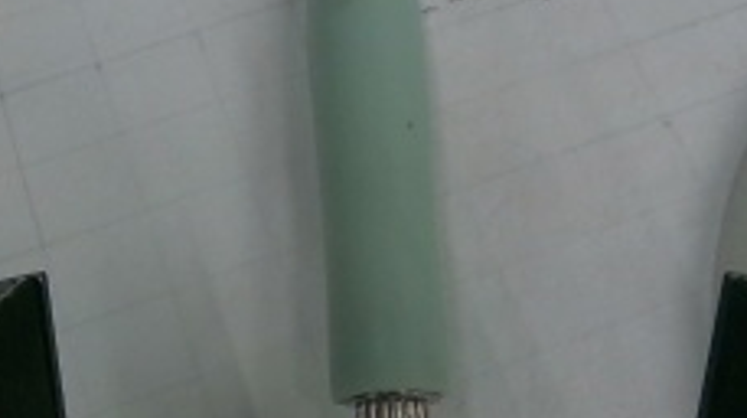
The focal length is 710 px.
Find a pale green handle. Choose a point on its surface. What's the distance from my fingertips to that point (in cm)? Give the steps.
Where the fingertips would meet: pixel (358, 315), depth: about 11.2 cm
Pale green handle: pixel (366, 70), depth: about 14.0 cm
Forward = object depth - fingertip depth = 14.0 - 11.2 = 2.8 cm
Right of the fingertips: about 0.4 cm
Down from the fingertips: about -4.7 cm
Distance = sqrt(forward^2 + right^2 + down^2) = sqrt(2.8^2 + 0.4^2 + (-4.7)^2) = 5.5 cm
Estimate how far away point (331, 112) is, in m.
0.143
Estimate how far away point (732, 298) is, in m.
0.091
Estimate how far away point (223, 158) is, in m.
0.161
